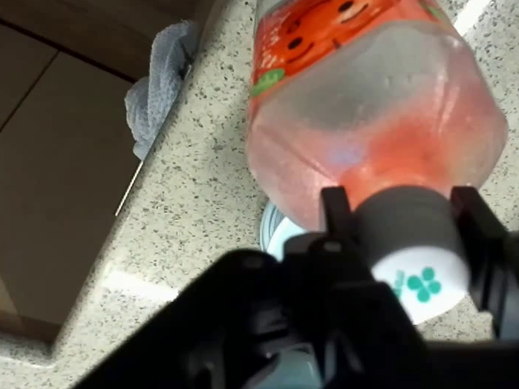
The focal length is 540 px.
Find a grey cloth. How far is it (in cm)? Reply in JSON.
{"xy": [151, 96], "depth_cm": 53.3}
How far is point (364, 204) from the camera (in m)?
0.16
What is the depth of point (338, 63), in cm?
18.2
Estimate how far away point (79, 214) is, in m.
0.83
